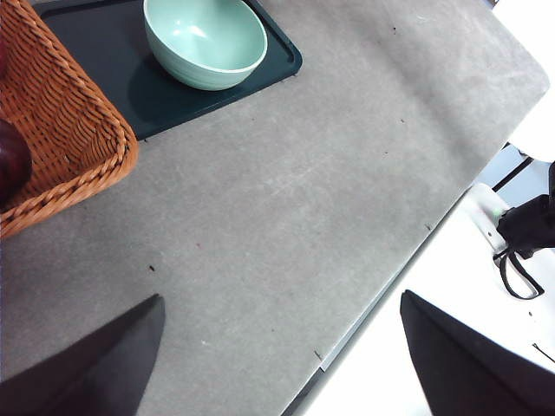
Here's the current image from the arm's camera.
Query: Please estimate how far the spot at pixel (23,113) lies from the basket at (61,130). [millimetres]
Result: 37 mm
Query: Judging by depth only, is the spot at pixel (3,165) nearer to the viewer than the spot at pixel (23,113)? (Y/N)
Result: Y
Query: The basket at (61,130) is how far from the camera (millimetres)?
Result: 311 mm
